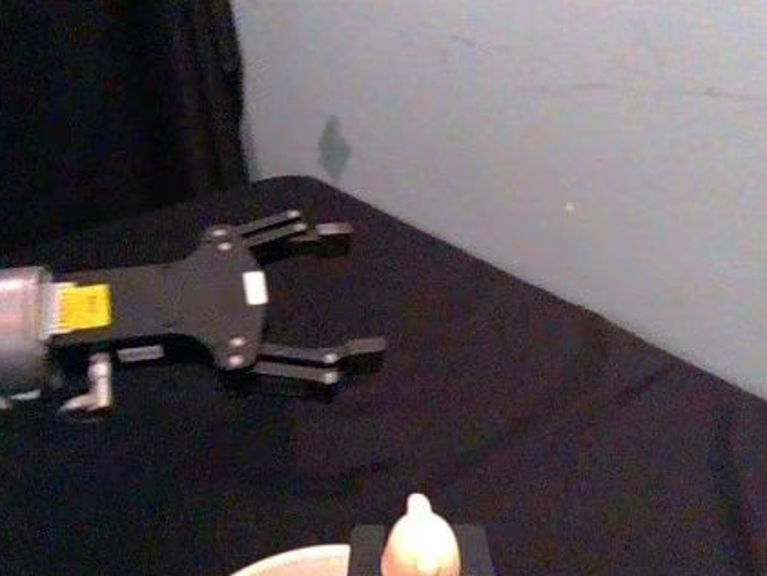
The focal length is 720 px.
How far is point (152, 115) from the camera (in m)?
0.928
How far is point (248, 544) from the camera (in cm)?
38.1
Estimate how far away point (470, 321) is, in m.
0.552
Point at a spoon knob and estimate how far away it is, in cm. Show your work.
Position in the image: (418, 555)
Edges: (381, 555), (460, 555)
Size in the image = 460 - 381 = 79 px
Actual size: about 1.5 cm
Distance = focal length * actual size / size in the image = 720 * 1.5 / 79 = 13.7 cm
